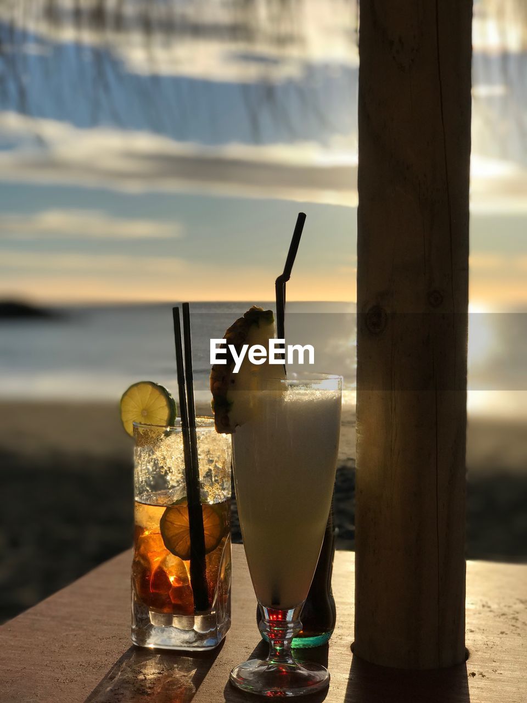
(1) Please estimate how far the dark bottle at (x=318, y=597) lies from the black drinking straw at (x=281, y=313). Use centimetres.
Solution: About 18.8 cm apart.
(2) The short tumbler glass at (x=173, y=540) is how far from the pineapple wedge garnish at (x=248, y=374)? Use centimetres.
Solution: It's about 12.0 cm.
(3) Could you estimate how far the dark bottle is from the camera? Use centimetres.
Solution: Somewhere near 78.7 cm.
(4) Could you tell me how far apart the spot at pixel (x=394, y=327) and the tall cocktail glass at (x=284, y=514) really are? Use centimetres.
Solution: Estimated: 13.1 cm.
(5) So how far away from us is the pineapple wedge garnish at (x=248, y=374) in this picture? Use centimetres.
Solution: It's about 72.0 cm away.
(6) Tell me how far into the scene the spot at pixel (x=394, y=327) sits, measured from the camera. Use centimetres.
Solution: I'd say 73.3 cm.
(7) Is the gap between the camera and the tall cocktail glass at (x=284, y=514) smaller than 100 cm? Answer yes or no.
Solution: Yes.
(8) Estimate the camera's range to the black drinking straw at (x=281, y=313). Use centimetres.
Solution: That's 75.3 cm.
